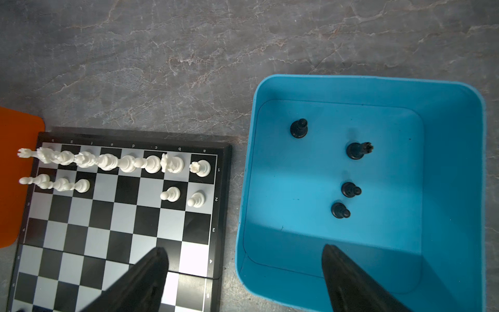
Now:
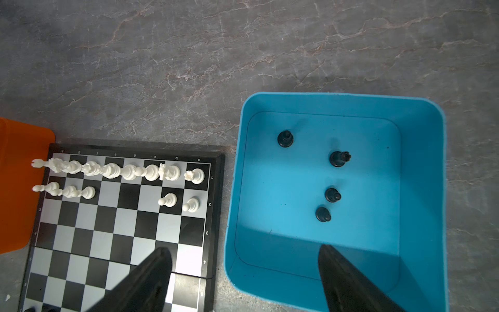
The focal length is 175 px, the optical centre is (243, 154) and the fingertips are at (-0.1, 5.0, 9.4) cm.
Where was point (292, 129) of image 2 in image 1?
[307, 118]
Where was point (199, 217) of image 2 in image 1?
[205, 213]
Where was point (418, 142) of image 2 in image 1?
[448, 132]
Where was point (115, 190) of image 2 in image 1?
[112, 183]
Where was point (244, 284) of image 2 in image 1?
[254, 284]
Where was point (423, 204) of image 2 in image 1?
[454, 199]
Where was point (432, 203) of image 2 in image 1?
[466, 198]
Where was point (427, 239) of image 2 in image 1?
[459, 237]
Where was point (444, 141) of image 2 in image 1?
[483, 130]
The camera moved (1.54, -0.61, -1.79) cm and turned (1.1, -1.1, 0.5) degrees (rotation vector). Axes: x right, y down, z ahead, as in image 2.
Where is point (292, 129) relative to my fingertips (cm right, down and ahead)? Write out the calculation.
Match in image 1: (307, 118)
Lens distortion: small
Corrected for the turn = (307, 118) rotated by (-1.1, 1.1, -0.5) degrees = (310, 121)
Shift in x = 310 - 292 = 18 px
Pixels from centre = 310 - 243 = 67 px
Depth = (focal length * move right - pixels from centre * move ahead) / shift = (175 * 1.54 - 67 * (-1.79)) / 18 = (269.5 - (-119.93)) / 18 = 389.43 / 18 = 21.6 cm
Right of the camera: about 6.0 cm
Down from the camera: about -2.9 cm
Offset = (right, down, depth) - fingertips = (6.0, -2.9, 21.6) - (-0.1, 5.0, 9.4) = (6.1, -7.9, 12.2) cm
Between the fingers? no
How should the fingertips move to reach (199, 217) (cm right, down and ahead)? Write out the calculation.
Match in image 1: (205, 213)
Lens distortion: small
Corrected for the turn = (205, 213) rotated by (-1.1, 1.1, -0.5) degrees = (209, 217)
Shift in x = 209 - 199 = 10 px
Pixels from centre = 209 - 243 = -34 px
Depth = (focal length * move right - pixels from centre * move ahead) / shift = (175 * 1.54 - (-34) * (-1.79)) / 10 = (269.5 - 60.86) / 10 = 208.64 / 10 = 20.9 cm
Right of the camera: about -5.2 cm
Down from the camera: about 7.1 cm
Offset = (right, down, depth) - fingertips = (-5.2, 7.1, 20.9) - (-0.1, 5.0, 9.4) = (-5.1, 2.1, 11.5) cm
Between the fingers? no
